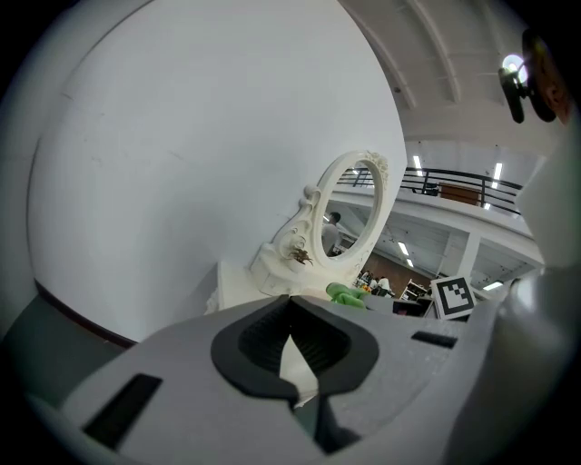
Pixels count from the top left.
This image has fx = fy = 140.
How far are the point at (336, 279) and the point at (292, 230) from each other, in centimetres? Around 46.5 centimetres.
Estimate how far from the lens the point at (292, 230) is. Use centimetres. I'd estimate 54.0 centimetres.
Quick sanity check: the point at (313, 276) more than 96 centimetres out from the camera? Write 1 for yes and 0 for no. 0
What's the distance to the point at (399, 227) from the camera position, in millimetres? Roughly 3675 millimetres from the viewpoint.
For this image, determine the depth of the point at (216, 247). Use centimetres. Close to 45.4 centimetres.
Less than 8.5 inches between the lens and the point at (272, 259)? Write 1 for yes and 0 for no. 0
